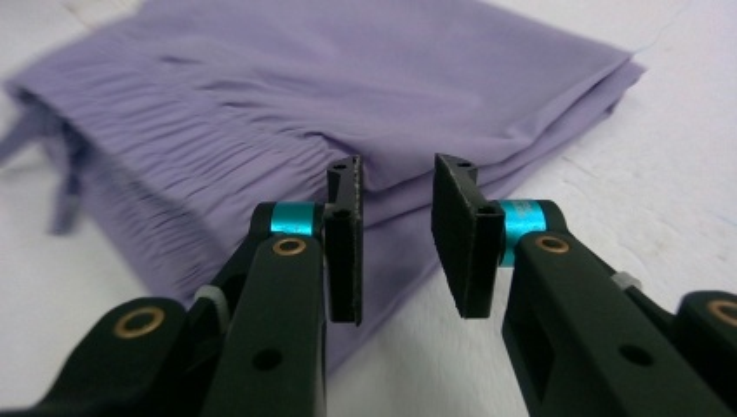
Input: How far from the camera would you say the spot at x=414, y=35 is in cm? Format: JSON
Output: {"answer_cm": 18.5}
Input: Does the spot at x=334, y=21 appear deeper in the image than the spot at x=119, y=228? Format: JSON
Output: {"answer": true}
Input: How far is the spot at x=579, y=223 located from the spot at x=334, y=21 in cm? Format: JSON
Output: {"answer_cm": 15.3}
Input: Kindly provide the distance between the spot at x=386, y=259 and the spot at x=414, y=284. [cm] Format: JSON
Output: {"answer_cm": 1.2}
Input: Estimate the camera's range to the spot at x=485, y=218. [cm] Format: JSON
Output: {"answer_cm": 7.8}
